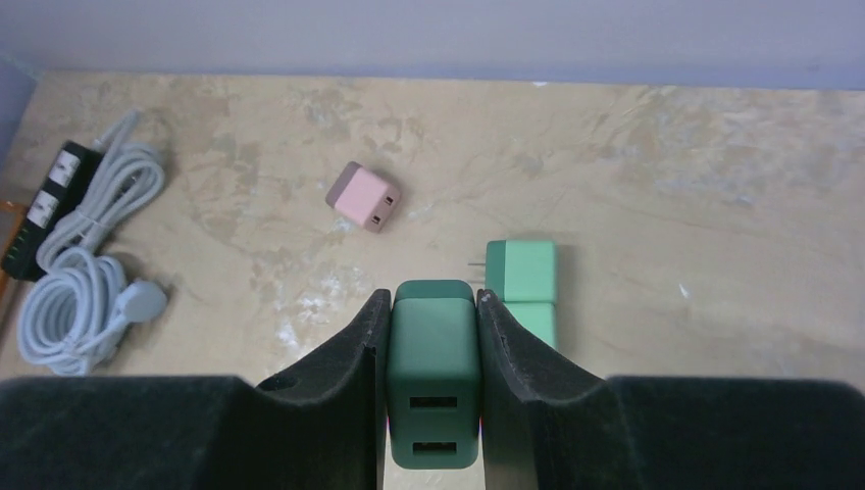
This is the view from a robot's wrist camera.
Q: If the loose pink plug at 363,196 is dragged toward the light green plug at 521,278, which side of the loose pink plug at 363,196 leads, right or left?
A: right
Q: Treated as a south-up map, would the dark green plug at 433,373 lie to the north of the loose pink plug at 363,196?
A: yes
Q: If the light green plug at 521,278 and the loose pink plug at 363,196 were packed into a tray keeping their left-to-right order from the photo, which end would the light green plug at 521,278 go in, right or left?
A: right
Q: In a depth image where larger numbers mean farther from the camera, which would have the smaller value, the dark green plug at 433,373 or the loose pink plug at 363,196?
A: the dark green plug
